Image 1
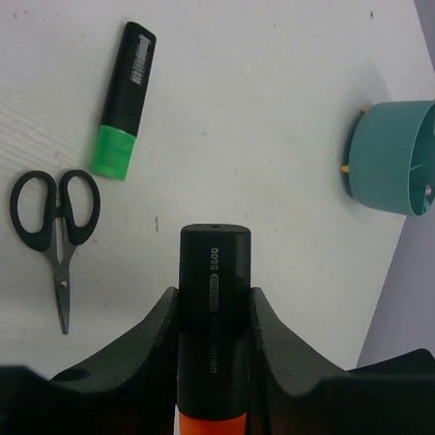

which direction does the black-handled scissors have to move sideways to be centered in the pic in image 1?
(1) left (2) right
2
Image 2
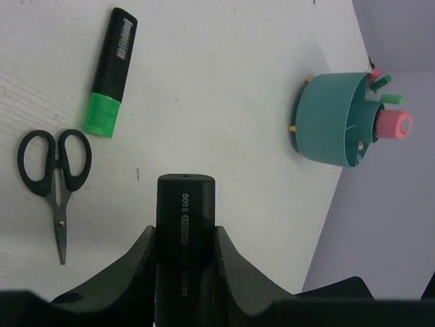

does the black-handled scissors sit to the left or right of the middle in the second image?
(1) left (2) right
1
